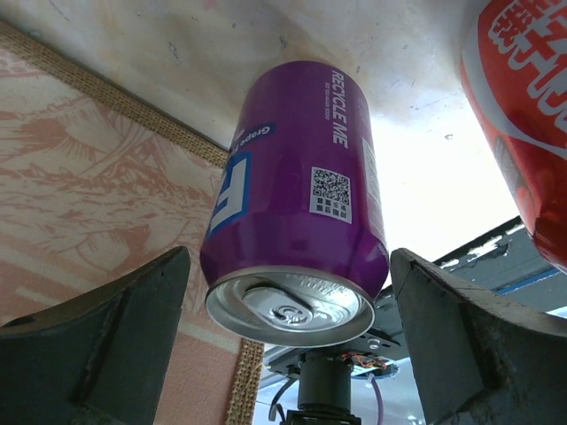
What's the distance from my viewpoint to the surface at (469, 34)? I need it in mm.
139 millimeters
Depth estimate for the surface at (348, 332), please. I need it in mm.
123 millimeters
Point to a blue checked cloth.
no blue checked cloth in view
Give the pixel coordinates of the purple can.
(297, 195)
